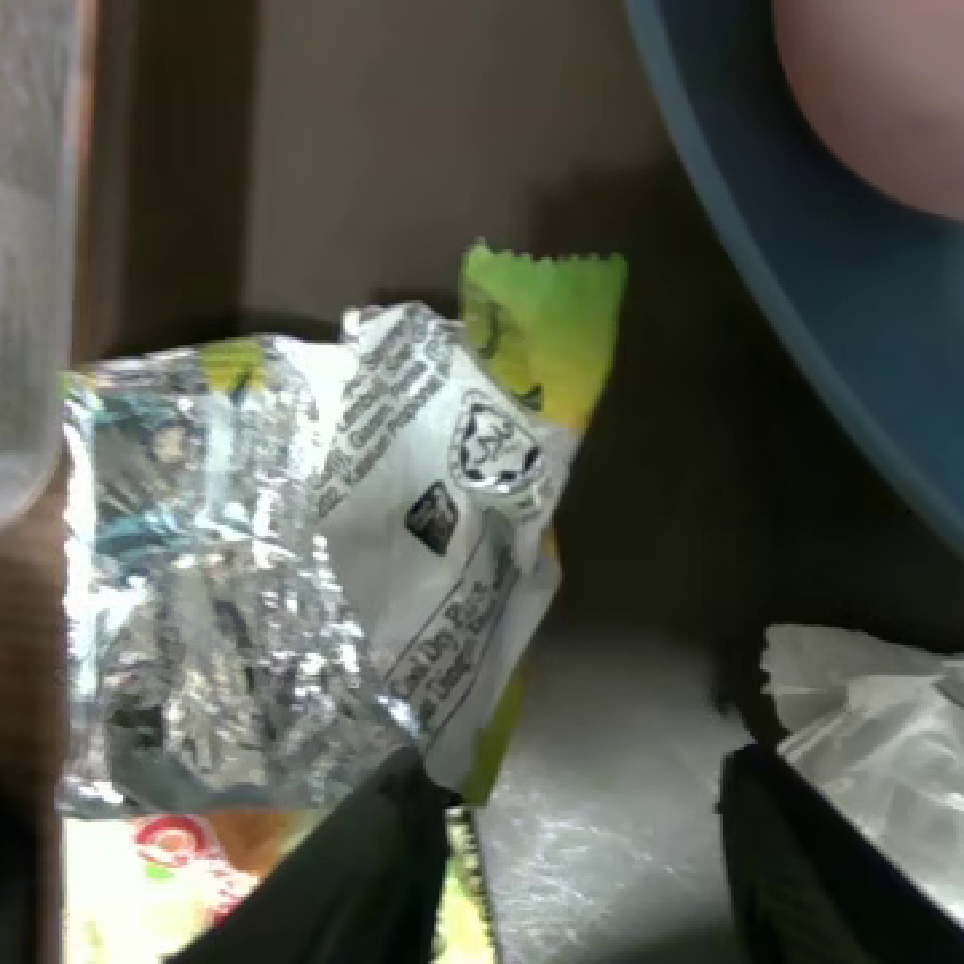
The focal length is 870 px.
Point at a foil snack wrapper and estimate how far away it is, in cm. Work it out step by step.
Position in the image: (236, 710)
Edges: (220, 348), (238, 808)
Apparent span = sqrt((238 - 220)**2 + (808 - 348)**2) = 460 px
True span ~ 5.7 cm
Depth = focal length * true span / apparent span = 870 * 5.7 / 460 = 10.8 cm
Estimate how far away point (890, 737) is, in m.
0.101
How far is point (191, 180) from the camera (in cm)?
12.1
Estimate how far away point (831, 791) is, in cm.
10.2
